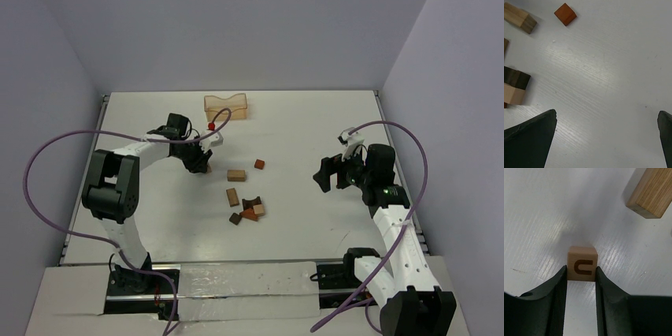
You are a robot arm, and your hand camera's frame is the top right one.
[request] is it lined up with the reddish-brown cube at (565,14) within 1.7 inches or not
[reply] no
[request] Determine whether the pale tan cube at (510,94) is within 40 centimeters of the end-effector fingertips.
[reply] yes
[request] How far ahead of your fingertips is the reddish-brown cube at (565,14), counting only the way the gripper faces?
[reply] It's 241 millimeters.
